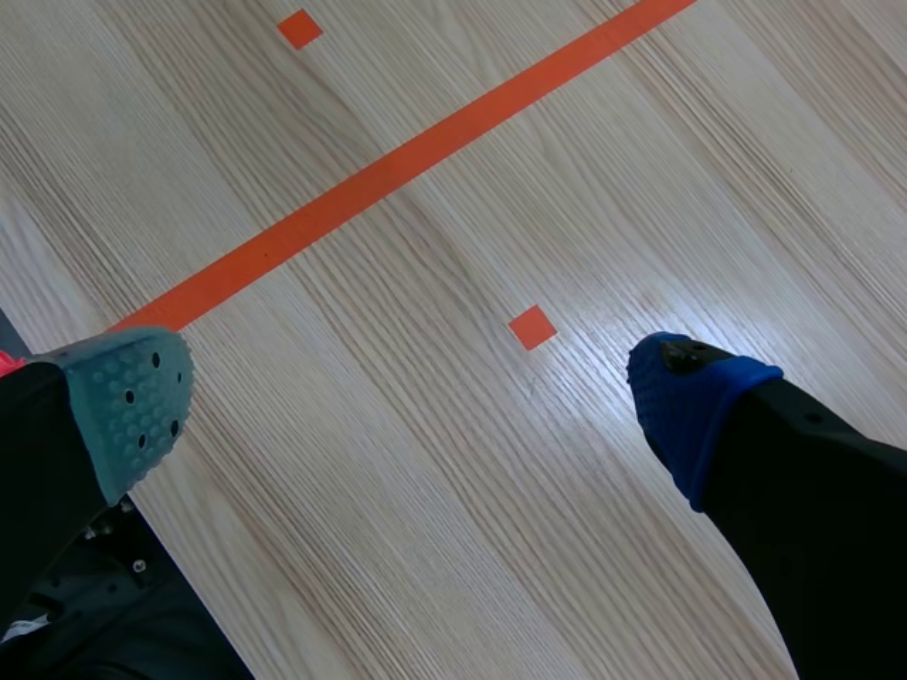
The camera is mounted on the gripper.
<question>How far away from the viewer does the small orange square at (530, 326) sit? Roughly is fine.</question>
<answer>0.31 m.</answer>
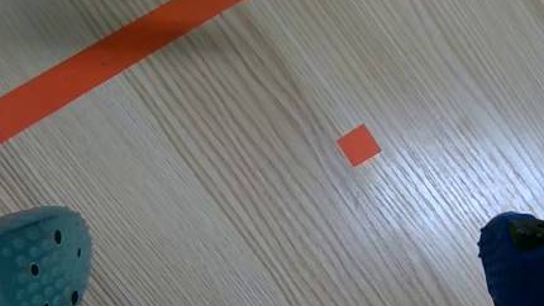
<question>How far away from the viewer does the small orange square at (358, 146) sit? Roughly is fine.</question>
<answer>0.29 m.</answer>
